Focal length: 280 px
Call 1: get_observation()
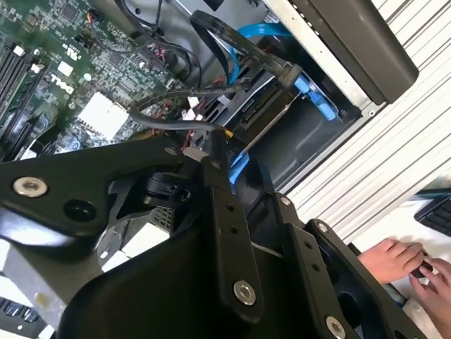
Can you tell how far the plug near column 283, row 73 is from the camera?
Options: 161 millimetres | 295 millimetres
161 millimetres
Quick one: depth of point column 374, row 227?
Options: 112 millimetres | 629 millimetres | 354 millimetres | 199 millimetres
629 millimetres
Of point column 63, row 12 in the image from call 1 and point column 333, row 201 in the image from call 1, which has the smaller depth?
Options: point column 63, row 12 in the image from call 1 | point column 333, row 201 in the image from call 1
point column 63, row 12 in the image from call 1
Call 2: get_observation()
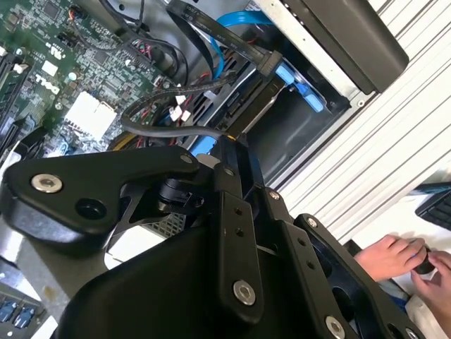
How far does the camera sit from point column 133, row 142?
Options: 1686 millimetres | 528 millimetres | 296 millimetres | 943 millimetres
296 millimetres
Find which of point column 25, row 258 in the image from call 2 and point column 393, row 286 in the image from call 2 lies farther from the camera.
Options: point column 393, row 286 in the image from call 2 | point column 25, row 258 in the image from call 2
point column 393, row 286 in the image from call 2
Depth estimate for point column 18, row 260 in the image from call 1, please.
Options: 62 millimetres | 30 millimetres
62 millimetres
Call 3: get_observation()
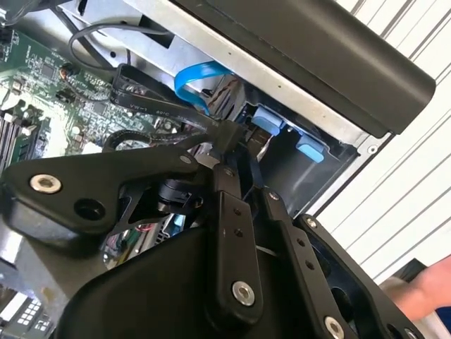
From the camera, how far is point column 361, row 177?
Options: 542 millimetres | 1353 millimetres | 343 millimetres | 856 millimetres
343 millimetres
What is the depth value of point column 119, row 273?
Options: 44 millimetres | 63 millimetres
63 millimetres
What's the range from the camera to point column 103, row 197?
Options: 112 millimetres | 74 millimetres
74 millimetres
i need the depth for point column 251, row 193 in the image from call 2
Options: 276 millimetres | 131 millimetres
131 millimetres
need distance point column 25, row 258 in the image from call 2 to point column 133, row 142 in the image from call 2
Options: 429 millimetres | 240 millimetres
240 millimetres
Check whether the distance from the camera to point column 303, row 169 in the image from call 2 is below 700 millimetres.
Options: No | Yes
Yes
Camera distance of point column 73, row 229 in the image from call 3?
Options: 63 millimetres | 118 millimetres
63 millimetres
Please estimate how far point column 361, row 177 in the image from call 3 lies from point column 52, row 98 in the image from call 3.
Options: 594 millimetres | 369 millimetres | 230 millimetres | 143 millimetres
369 millimetres
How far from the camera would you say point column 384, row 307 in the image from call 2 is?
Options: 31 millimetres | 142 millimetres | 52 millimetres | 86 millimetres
86 millimetres
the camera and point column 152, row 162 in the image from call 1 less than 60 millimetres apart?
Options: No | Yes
No
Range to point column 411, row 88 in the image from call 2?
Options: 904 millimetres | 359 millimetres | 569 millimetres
359 millimetres
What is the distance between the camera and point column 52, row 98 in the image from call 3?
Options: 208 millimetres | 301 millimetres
301 millimetres
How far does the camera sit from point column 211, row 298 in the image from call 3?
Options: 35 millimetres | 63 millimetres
63 millimetres
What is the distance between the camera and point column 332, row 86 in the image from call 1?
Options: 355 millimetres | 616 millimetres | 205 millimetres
205 millimetres
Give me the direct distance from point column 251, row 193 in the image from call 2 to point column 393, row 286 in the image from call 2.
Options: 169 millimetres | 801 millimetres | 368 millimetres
801 millimetres
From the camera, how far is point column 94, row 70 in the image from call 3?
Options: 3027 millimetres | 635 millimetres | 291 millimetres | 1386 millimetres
291 millimetres
